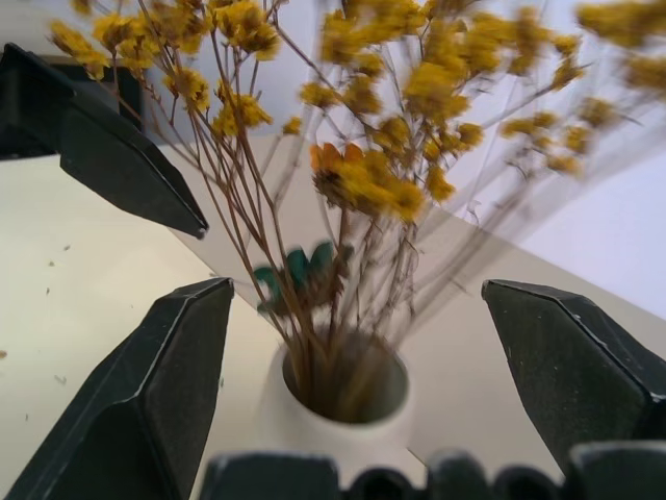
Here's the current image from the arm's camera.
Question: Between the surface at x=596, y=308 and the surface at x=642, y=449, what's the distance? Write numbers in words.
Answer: Three centimetres

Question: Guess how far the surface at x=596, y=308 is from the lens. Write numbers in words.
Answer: Seven centimetres

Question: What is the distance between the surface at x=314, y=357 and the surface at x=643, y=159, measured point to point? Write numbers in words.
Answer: Forty-nine centimetres

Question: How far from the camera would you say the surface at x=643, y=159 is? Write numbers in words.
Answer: Forty-six centimetres

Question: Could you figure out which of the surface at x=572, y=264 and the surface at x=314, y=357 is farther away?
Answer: The surface at x=572, y=264

